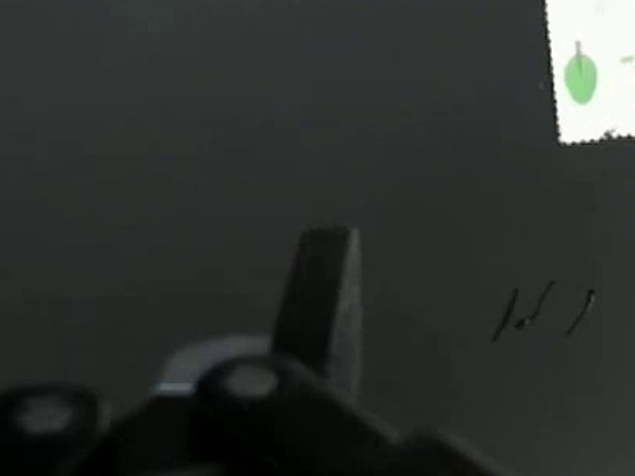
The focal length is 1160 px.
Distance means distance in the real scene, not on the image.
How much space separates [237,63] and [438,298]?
119mm

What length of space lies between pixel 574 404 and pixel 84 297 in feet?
0.642

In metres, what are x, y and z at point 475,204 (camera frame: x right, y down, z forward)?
(0.059, -0.013, 0.425)

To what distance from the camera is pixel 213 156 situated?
0.422 metres

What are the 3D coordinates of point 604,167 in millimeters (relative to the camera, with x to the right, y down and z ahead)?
(105, -26, 414)

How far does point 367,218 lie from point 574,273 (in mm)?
82

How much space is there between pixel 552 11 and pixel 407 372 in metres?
0.156

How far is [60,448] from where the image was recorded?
4.24 inches

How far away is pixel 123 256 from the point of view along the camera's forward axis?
443 mm

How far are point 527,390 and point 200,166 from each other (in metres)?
0.157

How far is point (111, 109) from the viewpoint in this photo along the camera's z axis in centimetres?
41.6

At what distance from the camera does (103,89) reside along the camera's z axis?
41.3 centimetres

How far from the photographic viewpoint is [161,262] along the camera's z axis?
1.454 feet

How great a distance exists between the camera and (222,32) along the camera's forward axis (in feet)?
1.315

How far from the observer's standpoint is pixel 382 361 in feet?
1.504

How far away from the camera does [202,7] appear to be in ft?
1.303

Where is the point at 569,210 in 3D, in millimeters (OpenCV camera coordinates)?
(94, -10, 423)
